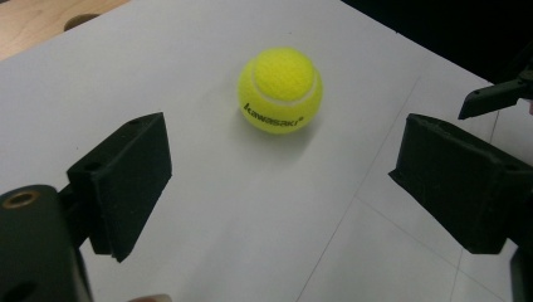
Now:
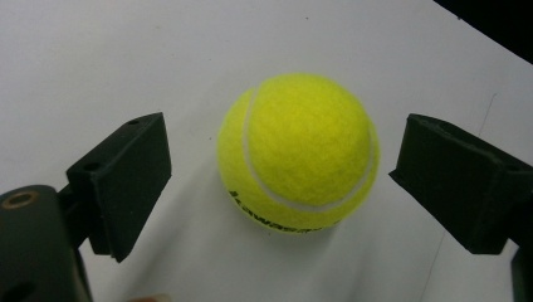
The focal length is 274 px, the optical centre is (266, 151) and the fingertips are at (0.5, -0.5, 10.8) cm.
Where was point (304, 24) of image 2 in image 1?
[288, 36]
